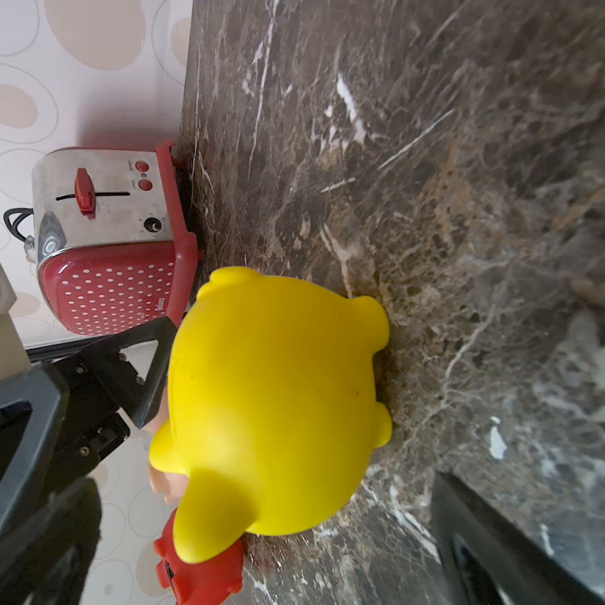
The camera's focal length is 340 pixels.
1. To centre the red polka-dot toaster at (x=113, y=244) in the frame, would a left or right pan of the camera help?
left
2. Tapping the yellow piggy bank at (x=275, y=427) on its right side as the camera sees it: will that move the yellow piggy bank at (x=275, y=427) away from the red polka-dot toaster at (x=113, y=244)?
no
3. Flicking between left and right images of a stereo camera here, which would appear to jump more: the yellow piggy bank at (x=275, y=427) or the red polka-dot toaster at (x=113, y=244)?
the yellow piggy bank
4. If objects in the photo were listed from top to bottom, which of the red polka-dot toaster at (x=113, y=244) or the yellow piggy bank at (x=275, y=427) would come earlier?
the red polka-dot toaster
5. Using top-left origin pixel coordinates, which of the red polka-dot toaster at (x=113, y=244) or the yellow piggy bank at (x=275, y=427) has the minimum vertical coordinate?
the red polka-dot toaster
